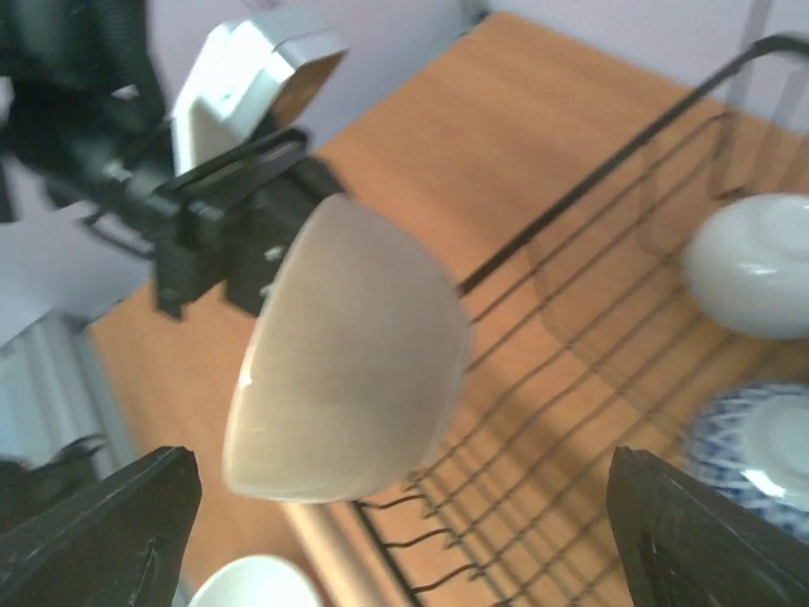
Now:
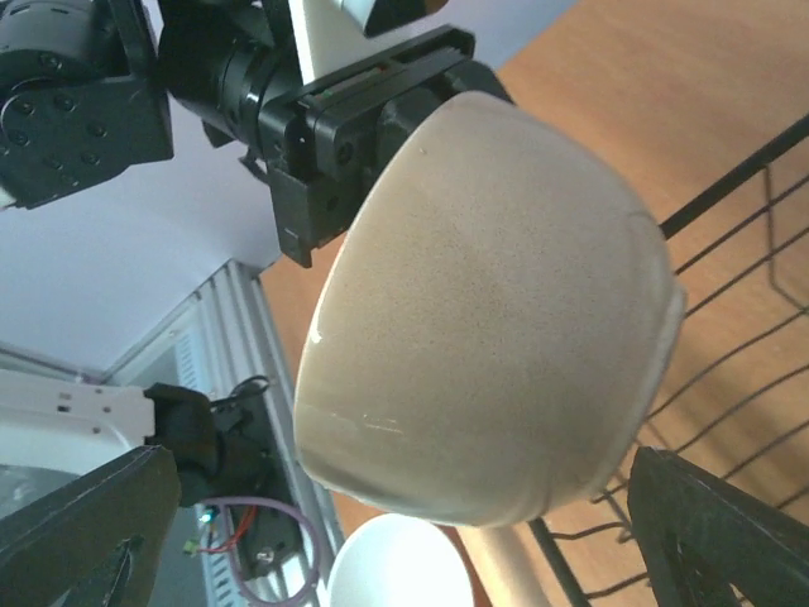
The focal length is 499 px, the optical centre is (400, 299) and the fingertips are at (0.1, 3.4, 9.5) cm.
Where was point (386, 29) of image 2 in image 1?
[257, 138]
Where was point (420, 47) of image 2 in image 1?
[269, 142]
